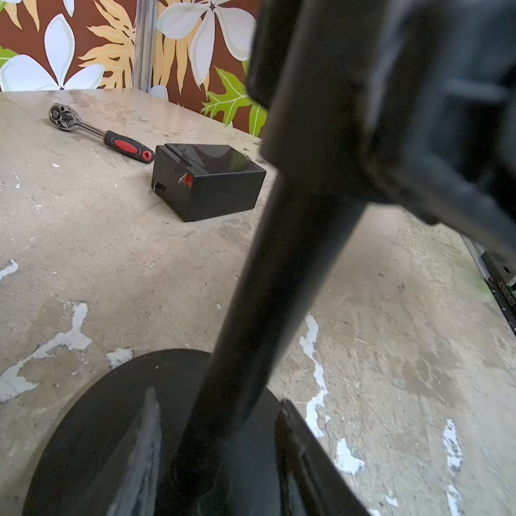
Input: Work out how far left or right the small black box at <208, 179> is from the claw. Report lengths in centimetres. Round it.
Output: Estimate: 1 centimetre left.
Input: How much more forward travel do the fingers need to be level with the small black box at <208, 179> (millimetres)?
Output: That'd be 201 millimetres.
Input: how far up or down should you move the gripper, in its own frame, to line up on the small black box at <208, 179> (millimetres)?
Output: It's 25 millimetres up.
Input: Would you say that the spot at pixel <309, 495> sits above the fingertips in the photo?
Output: No.
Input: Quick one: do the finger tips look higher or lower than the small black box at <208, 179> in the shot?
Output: In the shot, the finger tips appear lower than the small black box at <208, 179>.
